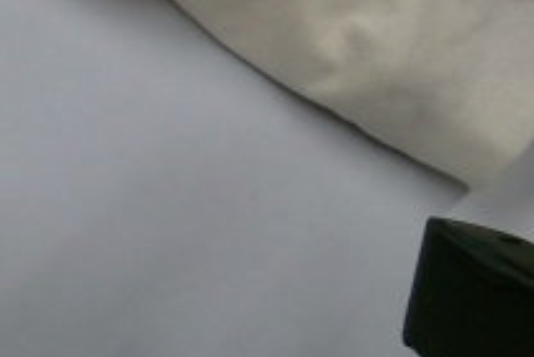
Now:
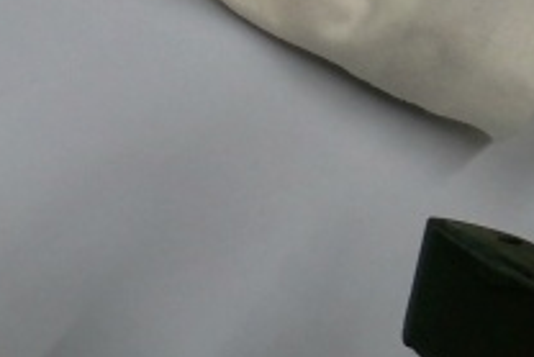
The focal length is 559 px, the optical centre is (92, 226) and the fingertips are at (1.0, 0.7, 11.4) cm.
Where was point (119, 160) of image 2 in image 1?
[125, 188]
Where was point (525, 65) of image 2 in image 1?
[494, 128]
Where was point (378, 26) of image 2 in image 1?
[362, 83]
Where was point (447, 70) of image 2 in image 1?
[425, 127]
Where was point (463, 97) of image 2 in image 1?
[440, 151]
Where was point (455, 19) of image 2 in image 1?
[433, 81]
